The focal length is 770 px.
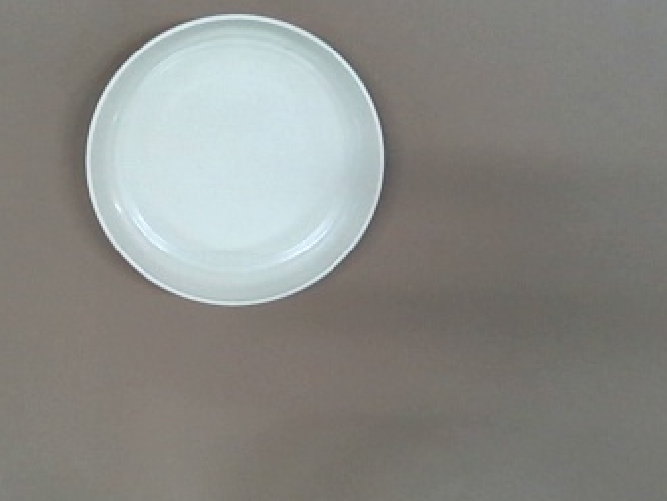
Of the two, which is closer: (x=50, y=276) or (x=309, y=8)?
(x=309, y=8)

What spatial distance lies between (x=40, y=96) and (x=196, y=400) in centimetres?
25.8

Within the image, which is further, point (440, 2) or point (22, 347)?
point (22, 347)

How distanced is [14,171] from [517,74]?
351mm

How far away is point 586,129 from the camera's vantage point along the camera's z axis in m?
0.562

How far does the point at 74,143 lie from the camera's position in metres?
0.506

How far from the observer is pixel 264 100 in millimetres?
512

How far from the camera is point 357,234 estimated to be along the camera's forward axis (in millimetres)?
543

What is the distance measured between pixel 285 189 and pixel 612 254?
25.5 cm

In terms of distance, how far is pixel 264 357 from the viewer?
587 mm

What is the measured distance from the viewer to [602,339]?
62.7 cm

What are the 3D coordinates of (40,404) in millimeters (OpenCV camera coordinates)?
(-227, 120, 573)

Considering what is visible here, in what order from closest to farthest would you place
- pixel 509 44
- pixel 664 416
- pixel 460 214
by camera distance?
pixel 509 44
pixel 460 214
pixel 664 416

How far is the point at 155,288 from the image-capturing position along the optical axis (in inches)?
21.79

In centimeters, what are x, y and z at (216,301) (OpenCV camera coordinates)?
(-8.4, 3.7, 54.4)

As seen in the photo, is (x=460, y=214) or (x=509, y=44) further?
(x=460, y=214)

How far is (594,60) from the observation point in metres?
0.545

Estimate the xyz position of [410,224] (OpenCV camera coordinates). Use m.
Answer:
(0.055, -0.019, 0.566)

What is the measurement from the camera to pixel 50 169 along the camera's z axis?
0.510m

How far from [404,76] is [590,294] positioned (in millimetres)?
228

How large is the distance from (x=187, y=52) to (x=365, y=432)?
330mm

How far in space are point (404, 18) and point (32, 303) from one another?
0.330 meters

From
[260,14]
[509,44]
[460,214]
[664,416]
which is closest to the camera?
[260,14]
